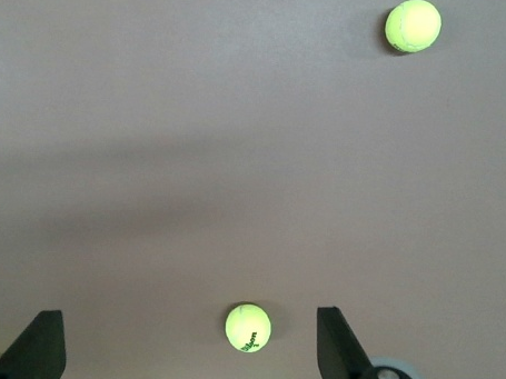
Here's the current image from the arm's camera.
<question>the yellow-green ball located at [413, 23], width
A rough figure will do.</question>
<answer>about 7cm</answer>
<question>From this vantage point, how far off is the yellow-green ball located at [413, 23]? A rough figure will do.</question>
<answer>about 54cm</answer>
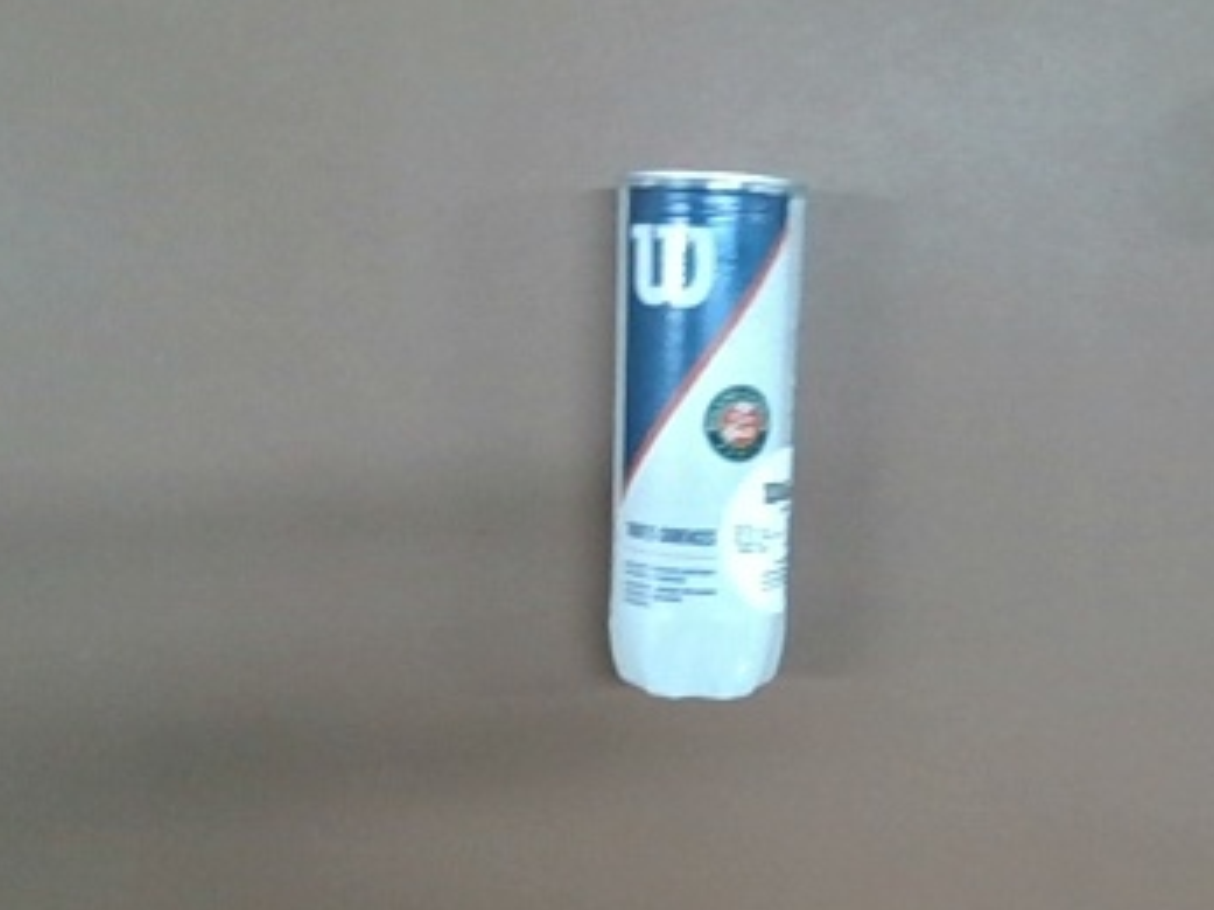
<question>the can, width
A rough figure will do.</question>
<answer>about 7cm</answer>
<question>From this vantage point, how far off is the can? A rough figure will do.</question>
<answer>about 51cm</answer>
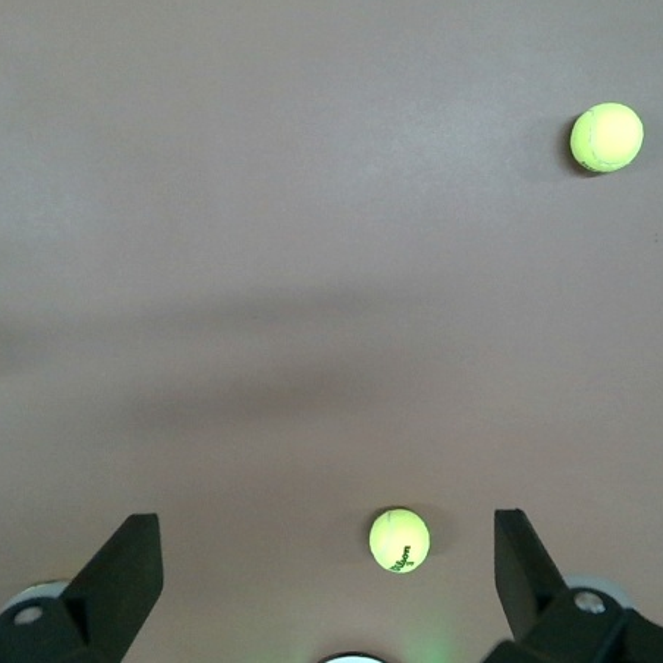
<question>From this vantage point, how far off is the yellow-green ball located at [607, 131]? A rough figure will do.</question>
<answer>about 54cm</answer>
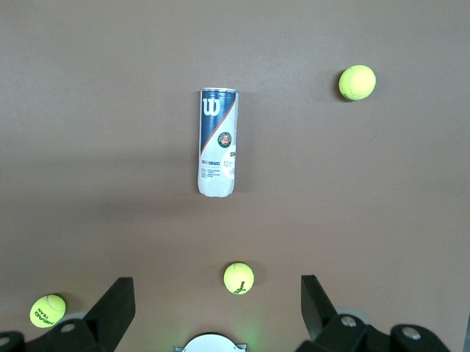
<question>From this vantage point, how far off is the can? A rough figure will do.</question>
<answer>about 52cm</answer>
